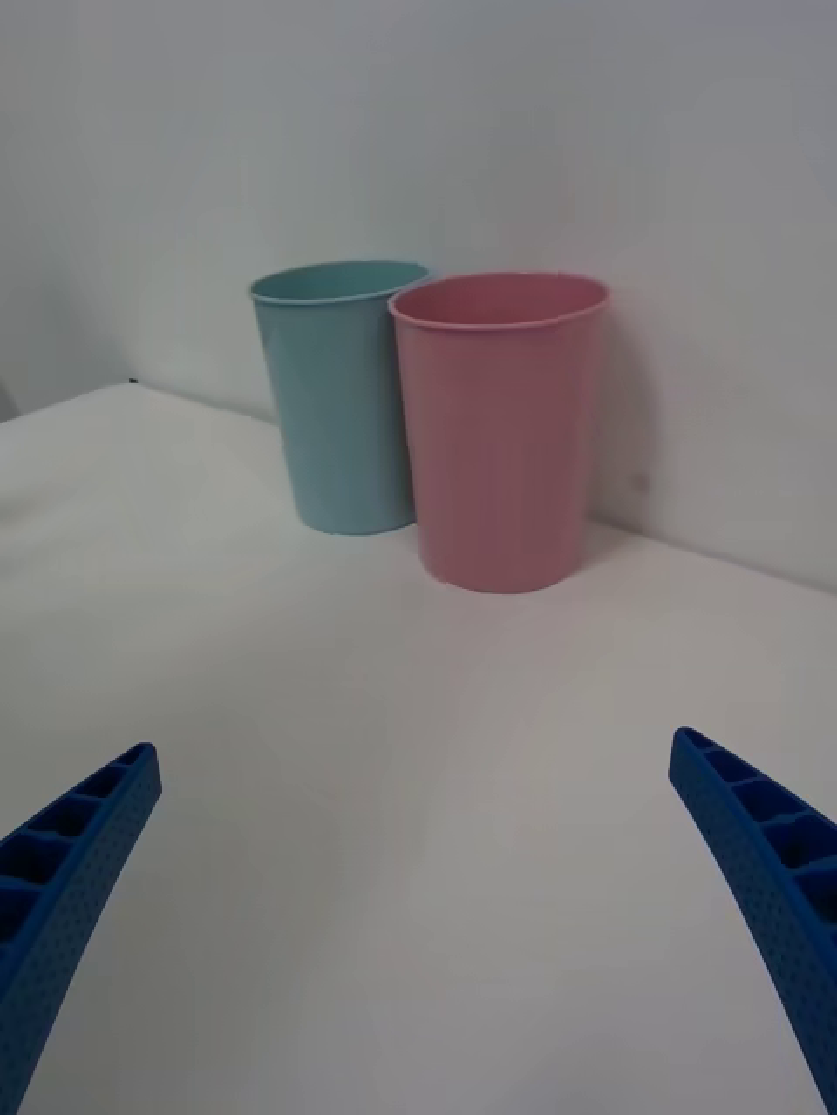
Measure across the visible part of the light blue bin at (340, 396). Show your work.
Physical span ~ 26.3 cm
Edges: (339, 263), (339, 533)
Span in pixels = 533 - 263 = 270 px
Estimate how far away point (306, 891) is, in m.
0.362
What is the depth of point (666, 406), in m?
0.558
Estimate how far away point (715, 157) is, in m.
0.454
